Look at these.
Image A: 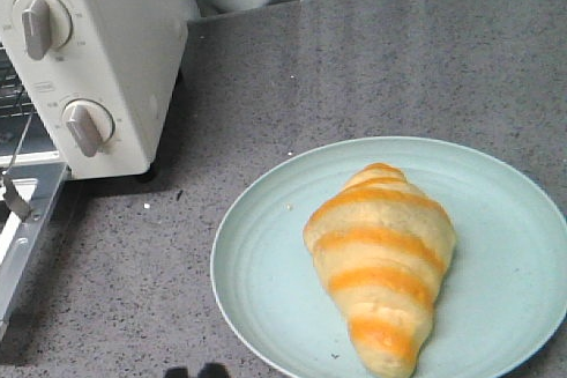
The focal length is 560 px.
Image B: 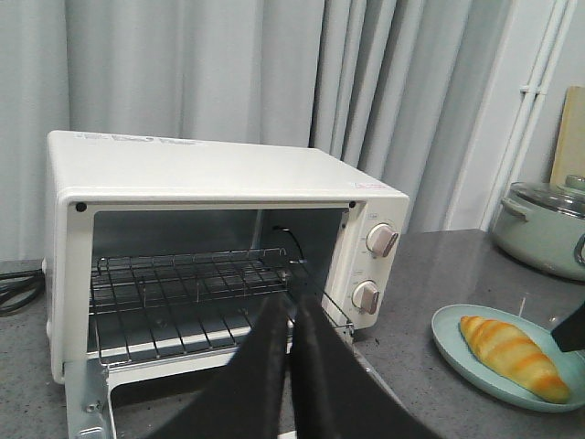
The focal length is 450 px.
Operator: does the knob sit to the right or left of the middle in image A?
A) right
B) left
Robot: B
